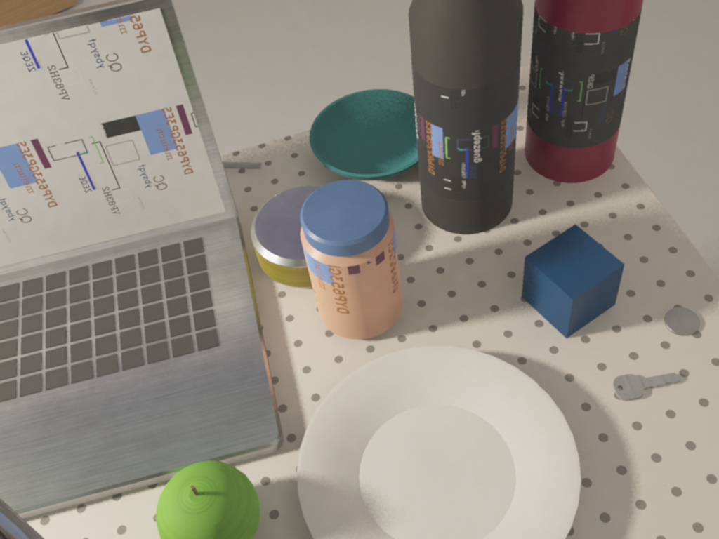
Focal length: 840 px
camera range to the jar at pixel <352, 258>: 550 mm
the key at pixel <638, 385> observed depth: 575 mm
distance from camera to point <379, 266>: 563 mm
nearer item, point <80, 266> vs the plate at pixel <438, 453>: the plate at pixel <438, 453>
